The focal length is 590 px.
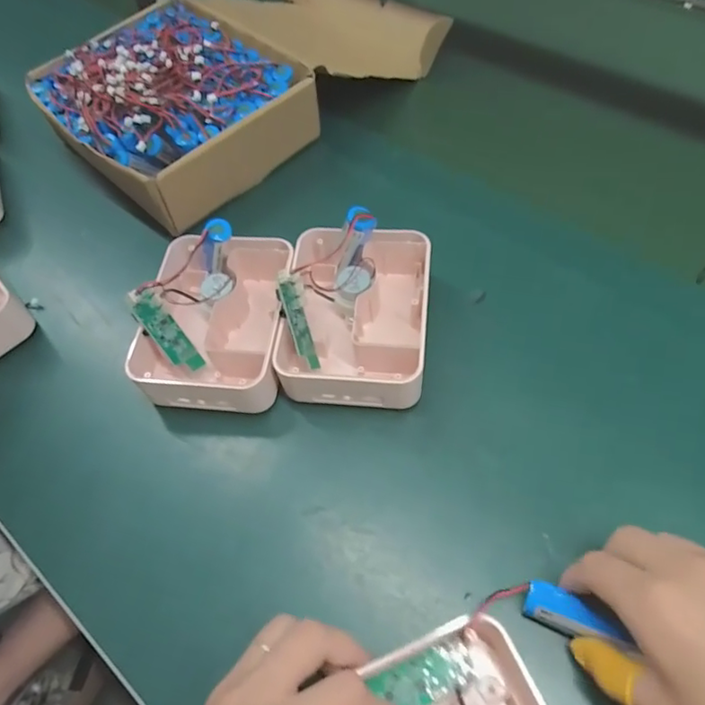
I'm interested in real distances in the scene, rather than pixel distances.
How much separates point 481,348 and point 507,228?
0.108 metres

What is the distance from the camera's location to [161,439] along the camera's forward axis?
16.77 inches

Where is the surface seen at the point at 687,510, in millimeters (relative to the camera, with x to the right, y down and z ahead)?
(245, 115, 442)

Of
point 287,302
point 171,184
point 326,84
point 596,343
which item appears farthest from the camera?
point 326,84

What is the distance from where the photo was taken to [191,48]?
514 millimetres

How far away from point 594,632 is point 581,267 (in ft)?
0.986

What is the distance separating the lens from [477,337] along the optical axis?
0.529 meters

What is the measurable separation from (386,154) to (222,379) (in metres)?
0.274

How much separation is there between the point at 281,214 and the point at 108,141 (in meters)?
0.154

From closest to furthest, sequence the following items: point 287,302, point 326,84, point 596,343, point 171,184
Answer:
1. point 287,302
2. point 171,184
3. point 596,343
4. point 326,84

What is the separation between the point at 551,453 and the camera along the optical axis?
0.500 meters

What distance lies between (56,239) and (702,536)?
58.0 cm

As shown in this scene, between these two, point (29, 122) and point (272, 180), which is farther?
point (29, 122)

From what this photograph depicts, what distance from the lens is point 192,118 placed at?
0.476 metres

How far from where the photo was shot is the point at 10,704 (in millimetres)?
693

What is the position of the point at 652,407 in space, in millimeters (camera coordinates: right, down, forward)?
(236, 43, 472)

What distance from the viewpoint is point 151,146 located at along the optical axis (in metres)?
0.476

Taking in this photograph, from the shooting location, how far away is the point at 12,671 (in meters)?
0.672

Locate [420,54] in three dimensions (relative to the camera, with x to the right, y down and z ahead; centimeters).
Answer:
(6.8, -29.8, 58.3)

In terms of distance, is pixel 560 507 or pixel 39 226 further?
pixel 39 226

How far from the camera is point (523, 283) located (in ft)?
1.713

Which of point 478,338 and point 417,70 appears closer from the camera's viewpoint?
point 478,338

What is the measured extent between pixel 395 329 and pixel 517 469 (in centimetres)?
16.8
